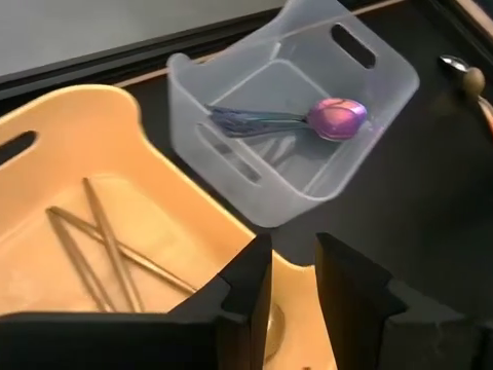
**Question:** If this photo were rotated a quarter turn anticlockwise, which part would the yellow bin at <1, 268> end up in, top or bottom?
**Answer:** bottom

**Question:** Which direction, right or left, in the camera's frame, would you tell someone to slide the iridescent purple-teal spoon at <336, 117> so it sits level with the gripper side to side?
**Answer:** left

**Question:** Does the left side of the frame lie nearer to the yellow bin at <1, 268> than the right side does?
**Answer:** yes

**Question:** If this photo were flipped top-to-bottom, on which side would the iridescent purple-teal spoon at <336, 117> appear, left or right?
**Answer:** right

